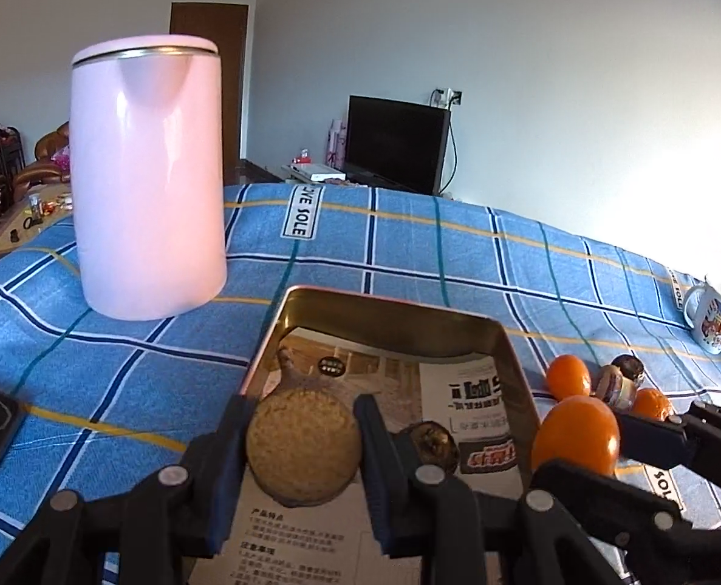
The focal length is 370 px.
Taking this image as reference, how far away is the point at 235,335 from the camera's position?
26.2 cm

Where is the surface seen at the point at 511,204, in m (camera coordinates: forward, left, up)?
(1.508, -0.673, 0.384)

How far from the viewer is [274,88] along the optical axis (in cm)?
325.1

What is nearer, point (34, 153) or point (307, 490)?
point (307, 490)

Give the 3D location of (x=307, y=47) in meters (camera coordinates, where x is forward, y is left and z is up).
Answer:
(2.590, 0.354, 2.051)

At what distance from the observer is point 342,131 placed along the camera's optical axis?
2264mm

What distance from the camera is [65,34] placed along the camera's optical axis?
7.085 feet

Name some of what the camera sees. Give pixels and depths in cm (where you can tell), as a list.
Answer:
- open pink tin (390, 304): 24.8 cm
- dark fruit (433, 445): 17.2 cm
- rough tan round fruit (304, 442): 9.4 cm
- mug (713, 314)
- pink kettle (147, 176): 21.6 cm

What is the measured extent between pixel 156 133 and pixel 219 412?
186mm

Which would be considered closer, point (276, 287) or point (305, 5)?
point (276, 287)

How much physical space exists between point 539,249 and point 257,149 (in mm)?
3987

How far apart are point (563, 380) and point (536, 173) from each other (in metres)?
1.39

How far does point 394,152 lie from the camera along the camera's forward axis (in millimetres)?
1813

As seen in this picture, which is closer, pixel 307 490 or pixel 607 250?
pixel 307 490

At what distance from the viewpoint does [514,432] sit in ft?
0.64

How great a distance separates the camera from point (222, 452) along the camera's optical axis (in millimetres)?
80

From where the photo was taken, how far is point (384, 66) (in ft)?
6.38

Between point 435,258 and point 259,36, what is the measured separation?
4197 mm
